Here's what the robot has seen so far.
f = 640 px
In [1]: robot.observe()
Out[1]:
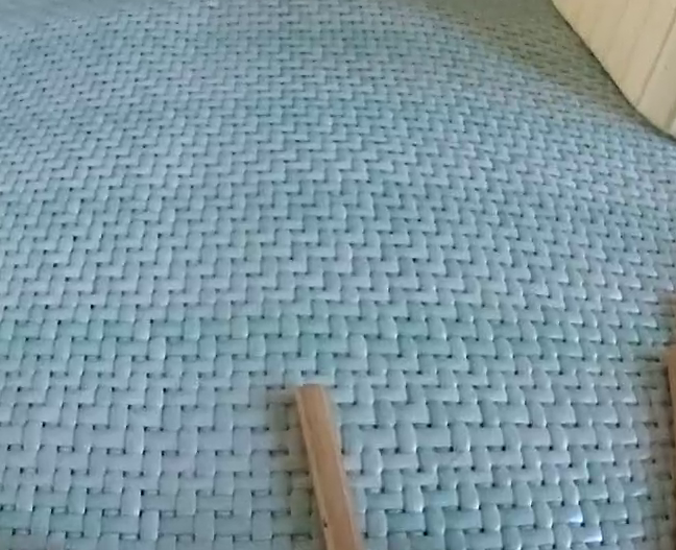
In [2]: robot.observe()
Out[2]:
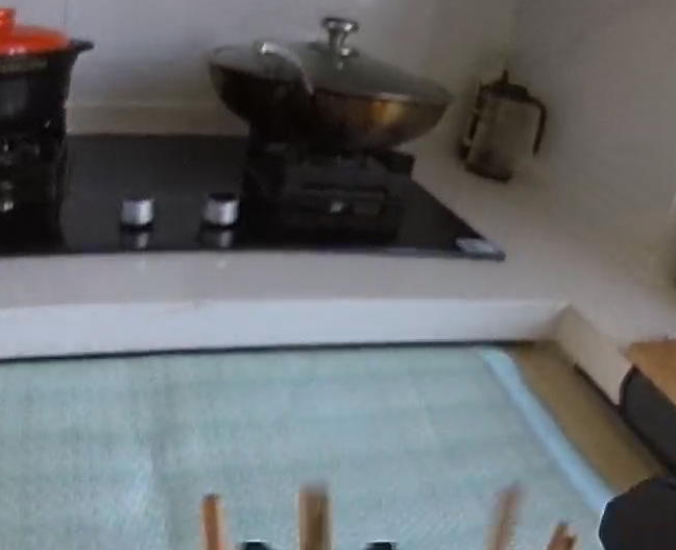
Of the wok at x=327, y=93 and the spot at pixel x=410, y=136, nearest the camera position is the wok at x=327, y=93.
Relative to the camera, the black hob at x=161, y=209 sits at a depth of 68cm.
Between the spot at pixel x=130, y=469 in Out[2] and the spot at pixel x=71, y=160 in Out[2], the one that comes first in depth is the spot at pixel x=130, y=469 in Out[2].
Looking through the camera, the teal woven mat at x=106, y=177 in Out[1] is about 18cm away.
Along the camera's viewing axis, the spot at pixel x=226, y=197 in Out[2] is 67cm out.
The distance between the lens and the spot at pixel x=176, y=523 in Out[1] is 12cm.
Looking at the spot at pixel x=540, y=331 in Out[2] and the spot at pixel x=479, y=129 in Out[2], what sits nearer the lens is the spot at pixel x=540, y=331 in Out[2].
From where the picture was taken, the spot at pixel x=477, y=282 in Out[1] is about 16cm away.
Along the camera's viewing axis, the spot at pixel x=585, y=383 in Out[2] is 66cm out.
